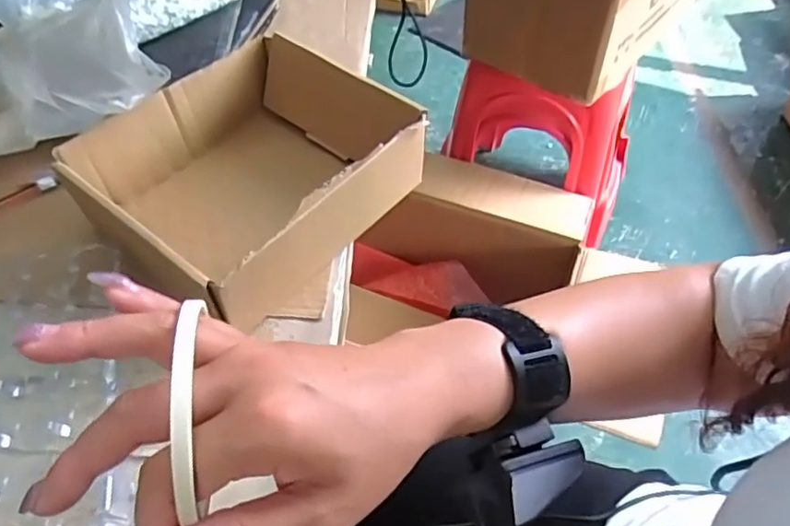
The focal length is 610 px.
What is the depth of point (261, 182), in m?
0.428
